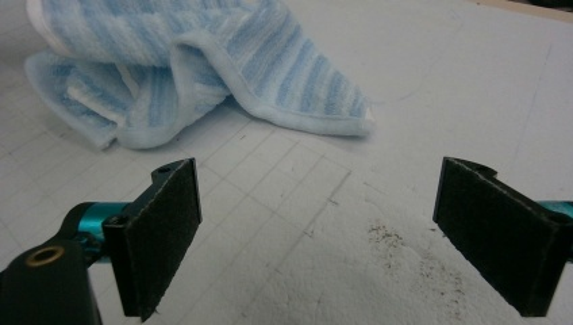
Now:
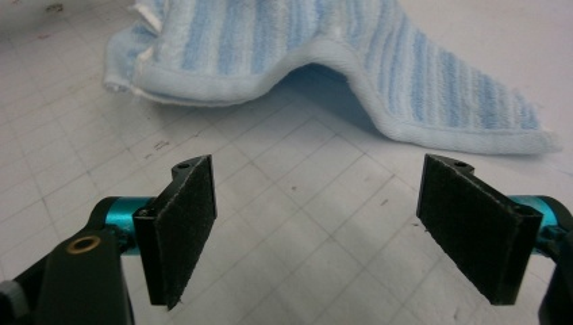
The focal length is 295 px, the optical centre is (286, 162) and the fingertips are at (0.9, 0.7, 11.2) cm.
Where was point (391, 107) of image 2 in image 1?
[258, 91]
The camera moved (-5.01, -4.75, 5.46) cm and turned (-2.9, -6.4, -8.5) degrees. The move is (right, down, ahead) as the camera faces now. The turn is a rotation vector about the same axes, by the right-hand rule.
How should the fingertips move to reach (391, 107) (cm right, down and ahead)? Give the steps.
Match in image 1: (258, 91)
Lens distortion: small
With the camera's turn undone = (258, 91) rotated by (2.9, 6.4, 8.5) degrees = (303, 74)
Parallax in x = 303 - 391 = -88 px
Pixels from centre = 303 - 286 = 17 px
Depth = (focal length * move right - pixels from centre * move ahead) / parallax = (295 * (-5.01) - 17 * 5.46) / (-88) = (-1477.95 - 92.82) / (-88) = -1570.77 / (-88) = 17.8 cm
Right of the camera = (x - centre x) * depth / focal length = (391 - 286) * 17.8 / 295 = 6.3 cm
Down from the camera = (y - centre y) * depth / focal length = (107 - 162) * 17.8 / 295 = -3.3 cm
Offset = (right, down, depth) - fingertips = (6.3, -3.3, 17.8) - (0.9, 0.7, 11.2) = (5.4, -4.0, 6.6) cm
Would the fingertips close on that exact spot? no
